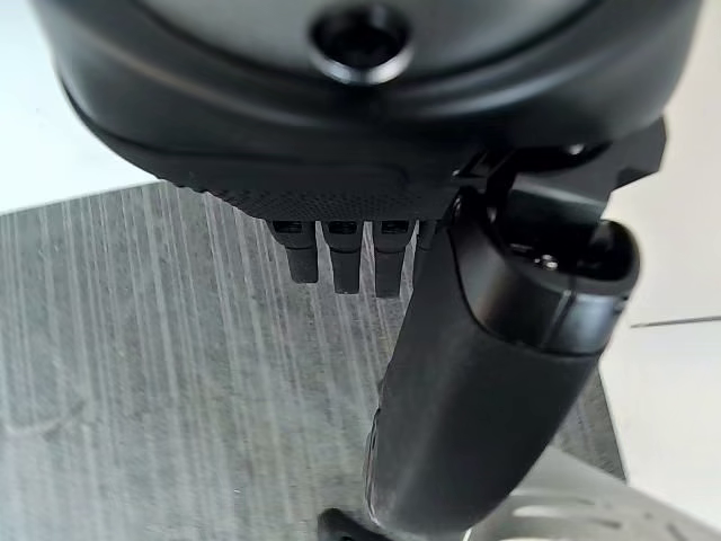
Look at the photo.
Estimate, in the real 3D scene, the distance from the point at <447, 298> to the point at <126, 337>. Round it.
0.64 m
What depth does the camera see the point at <447, 298> at? Round it.
0.06 m
how far the point at <254, 140> from the point at <115, 253>
Round it.
0.65 m
Is the point at <254, 140> further back in the scene than the point at <126, 337>? Answer yes or no.
No
What's the depth of the point at <71, 361> in this frame? Round it.
0.53 m
